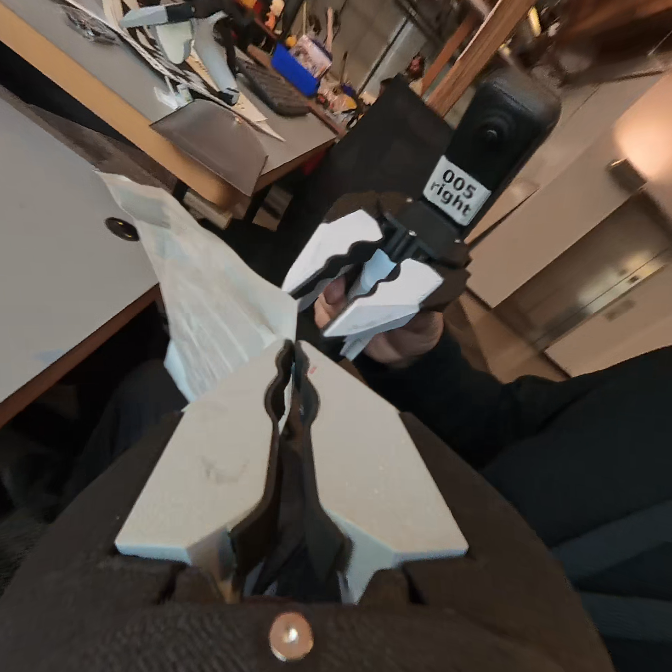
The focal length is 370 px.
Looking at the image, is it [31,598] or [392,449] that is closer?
[31,598]

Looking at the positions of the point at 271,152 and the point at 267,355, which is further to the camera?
the point at 271,152

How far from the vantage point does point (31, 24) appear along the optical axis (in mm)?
361

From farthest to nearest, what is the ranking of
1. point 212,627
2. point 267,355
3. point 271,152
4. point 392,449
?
1. point 271,152
2. point 267,355
3. point 392,449
4. point 212,627

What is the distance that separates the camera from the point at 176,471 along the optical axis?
0.07 meters

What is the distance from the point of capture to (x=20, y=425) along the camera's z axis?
733 mm

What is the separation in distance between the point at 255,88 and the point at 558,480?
0.98 metres

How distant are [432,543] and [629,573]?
7.99 inches

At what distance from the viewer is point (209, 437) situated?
0.08 m

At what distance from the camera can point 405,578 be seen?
58mm

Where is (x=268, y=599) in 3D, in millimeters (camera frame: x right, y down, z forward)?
(-45, 173, 219)

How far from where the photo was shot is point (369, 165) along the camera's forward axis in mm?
1167

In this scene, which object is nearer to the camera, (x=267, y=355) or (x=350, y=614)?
(x=350, y=614)

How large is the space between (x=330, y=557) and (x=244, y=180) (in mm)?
433

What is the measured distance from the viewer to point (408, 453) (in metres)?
0.08

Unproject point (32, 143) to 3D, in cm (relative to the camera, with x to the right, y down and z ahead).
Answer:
(-31.0, -19.2, 36.6)

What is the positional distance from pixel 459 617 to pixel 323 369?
7.1 cm

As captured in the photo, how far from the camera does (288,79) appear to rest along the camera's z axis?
231.1 centimetres

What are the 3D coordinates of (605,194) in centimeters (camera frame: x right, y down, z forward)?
(332.6, -171.2, 536.5)

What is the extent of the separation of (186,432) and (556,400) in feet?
1.24

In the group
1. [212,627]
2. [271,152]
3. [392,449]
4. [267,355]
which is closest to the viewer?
[212,627]

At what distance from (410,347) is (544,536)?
151 mm

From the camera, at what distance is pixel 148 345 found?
0.62 m
